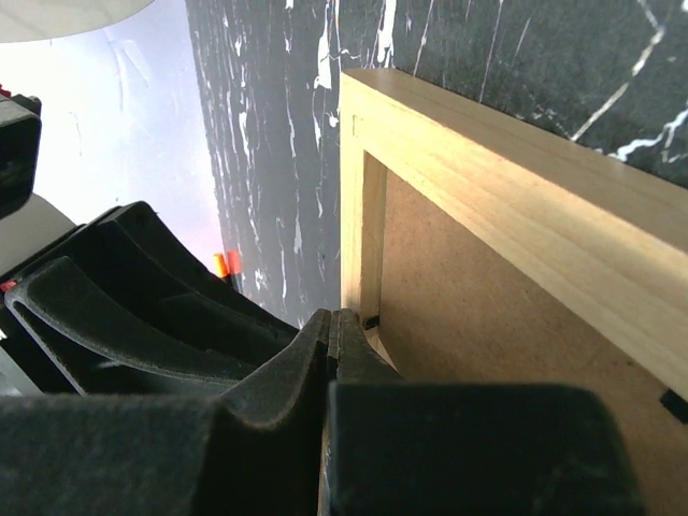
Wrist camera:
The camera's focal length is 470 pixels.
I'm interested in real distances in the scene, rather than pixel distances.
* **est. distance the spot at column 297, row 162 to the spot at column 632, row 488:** 0.214 m
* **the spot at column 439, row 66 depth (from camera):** 0.104 m
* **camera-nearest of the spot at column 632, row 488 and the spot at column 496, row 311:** the spot at column 632, row 488
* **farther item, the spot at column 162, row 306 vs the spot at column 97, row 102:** the spot at column 97, row 102
